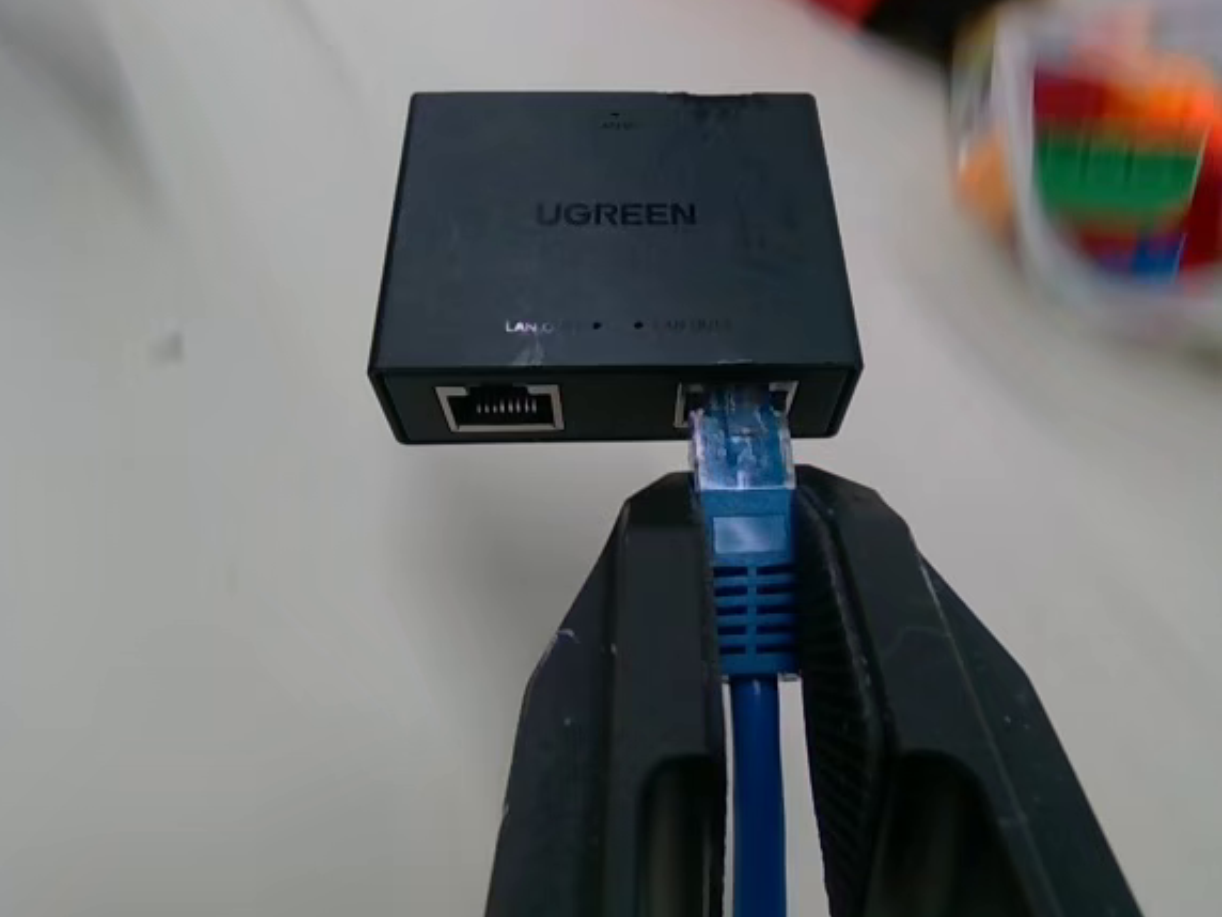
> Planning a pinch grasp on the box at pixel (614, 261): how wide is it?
56 mm
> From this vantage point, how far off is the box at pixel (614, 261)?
101 mm
